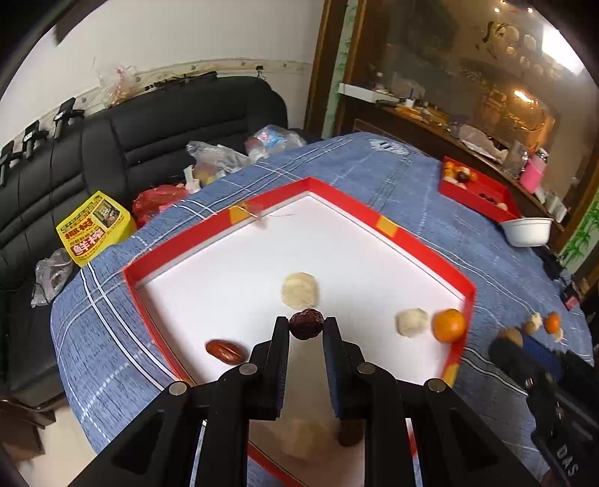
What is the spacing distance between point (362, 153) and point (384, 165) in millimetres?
61

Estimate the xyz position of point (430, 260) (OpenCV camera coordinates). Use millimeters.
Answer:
(154, -6, 243)

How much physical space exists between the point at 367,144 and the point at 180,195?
0.572m

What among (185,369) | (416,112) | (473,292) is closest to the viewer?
(185,369)

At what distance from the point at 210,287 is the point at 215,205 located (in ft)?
0.396

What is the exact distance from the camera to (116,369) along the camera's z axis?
0.121m

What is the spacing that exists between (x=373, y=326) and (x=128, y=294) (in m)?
0.225

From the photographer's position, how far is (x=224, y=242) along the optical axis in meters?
0.231

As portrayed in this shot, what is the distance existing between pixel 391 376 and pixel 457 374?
0.537ft

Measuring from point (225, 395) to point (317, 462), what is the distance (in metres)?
0.108

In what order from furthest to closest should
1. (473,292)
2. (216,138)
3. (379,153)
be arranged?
(216,138)
(379,153)
(473,292)

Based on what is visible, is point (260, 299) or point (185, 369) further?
point (260, 299)

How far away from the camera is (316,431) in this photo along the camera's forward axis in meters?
0.129

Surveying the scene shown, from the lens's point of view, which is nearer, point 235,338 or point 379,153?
point 235,338

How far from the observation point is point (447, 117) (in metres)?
0.696

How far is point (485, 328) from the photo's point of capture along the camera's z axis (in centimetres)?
20.6

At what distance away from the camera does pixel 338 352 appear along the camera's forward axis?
9.0 cm

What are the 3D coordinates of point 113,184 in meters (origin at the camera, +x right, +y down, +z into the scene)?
(-0.748, -0.325, 0.651)

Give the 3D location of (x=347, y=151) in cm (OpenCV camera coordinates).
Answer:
(10.5, -25.5, 46.4)

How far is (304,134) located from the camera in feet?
3.732

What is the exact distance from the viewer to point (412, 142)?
77.6 centimetres

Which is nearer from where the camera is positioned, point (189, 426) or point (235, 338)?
point (189, 426)

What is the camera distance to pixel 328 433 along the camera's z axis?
0.128 metres
